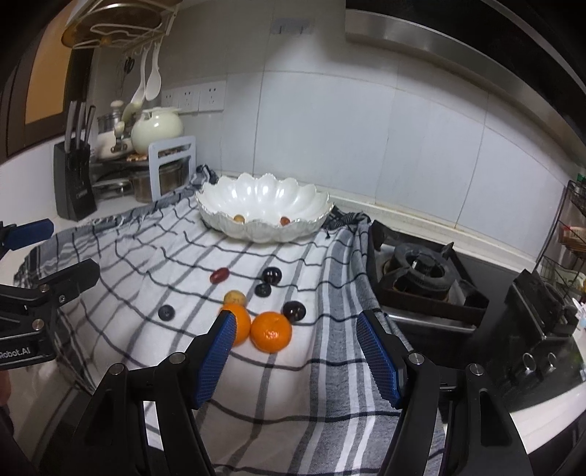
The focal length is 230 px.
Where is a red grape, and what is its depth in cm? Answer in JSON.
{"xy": [220, 275], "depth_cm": 30.3}
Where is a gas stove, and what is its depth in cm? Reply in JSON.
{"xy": [421, 278], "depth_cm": 29.0}
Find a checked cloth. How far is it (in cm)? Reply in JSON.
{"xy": [147, 264], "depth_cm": 30.8}
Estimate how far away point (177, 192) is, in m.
0.513
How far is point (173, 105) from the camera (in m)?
0.515
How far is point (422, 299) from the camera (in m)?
0.251
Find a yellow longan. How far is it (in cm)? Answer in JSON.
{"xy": [234, 297], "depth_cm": 25.9}
